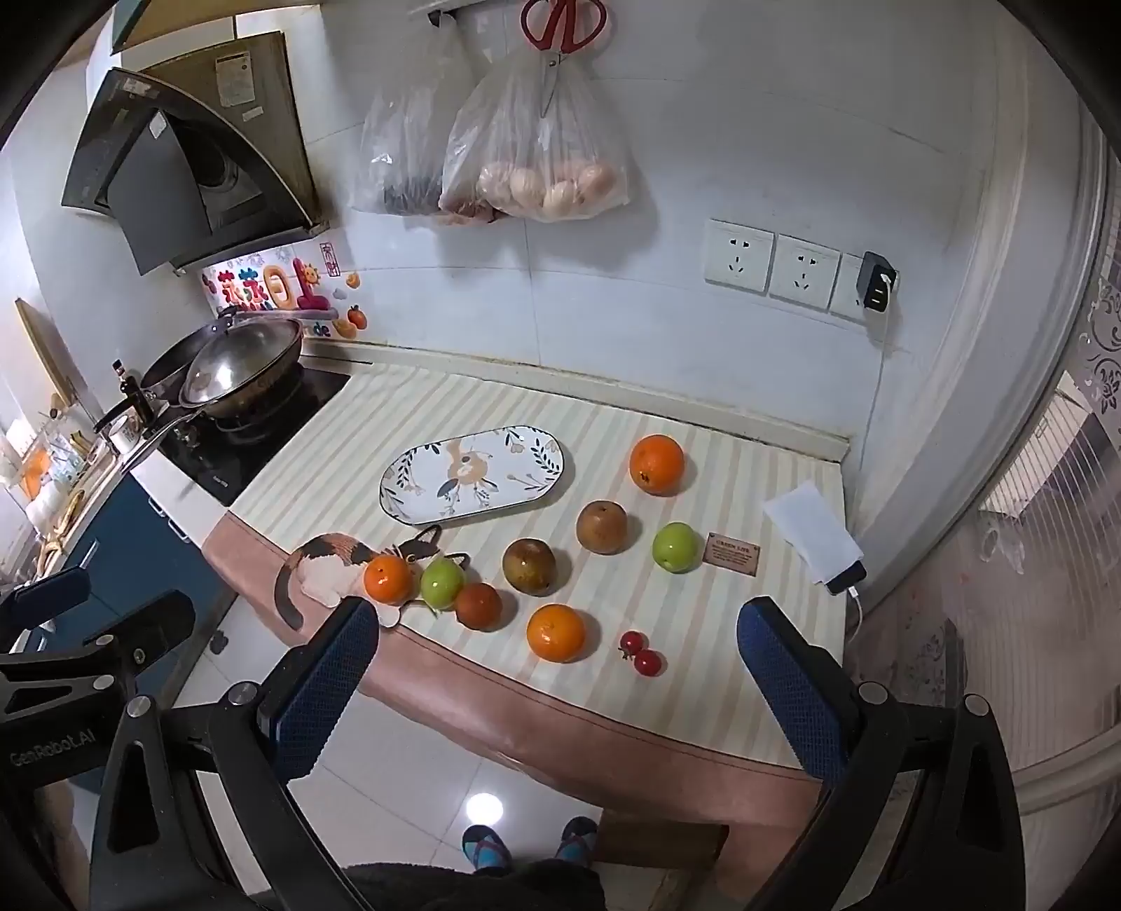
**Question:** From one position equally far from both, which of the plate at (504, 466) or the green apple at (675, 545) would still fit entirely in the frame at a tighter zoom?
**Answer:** The green apple.

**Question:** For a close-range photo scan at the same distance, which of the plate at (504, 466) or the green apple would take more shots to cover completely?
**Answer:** The plate.

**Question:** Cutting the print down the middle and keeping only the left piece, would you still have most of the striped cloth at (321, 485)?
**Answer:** Yes.

